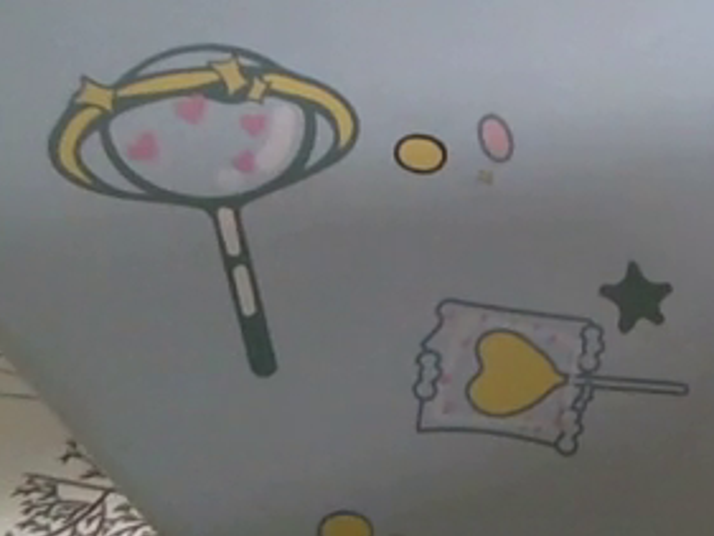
Estimate how far from the lens the point at [186, 102] is. Measure in centimeters. Tell me briefly.
8.7 cm.
quick q: the point at [489, 415] under 4 cm from the cam? Reply YES or NO.
NO
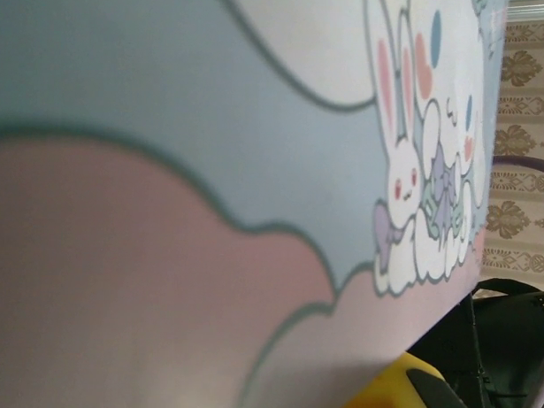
Estimate how far from the lens the point at [340, 327] is. Measure in centimeters. Tell me briefly.
5.7 cm.
quick q: the point at [530, 130] under 100 cm from the cam? Reply YES or NO.
YES
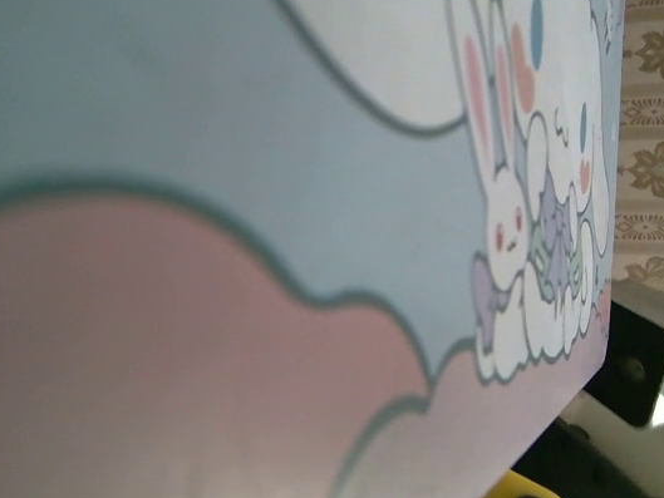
Estimate how far from the lens the point at [559, 444] is. Measure in centimeters. Tell me briefly.
18.7 cm.
quick q: the point at [614, 494] under 7.6 cm from the cam? Reply YES or NO.
NO
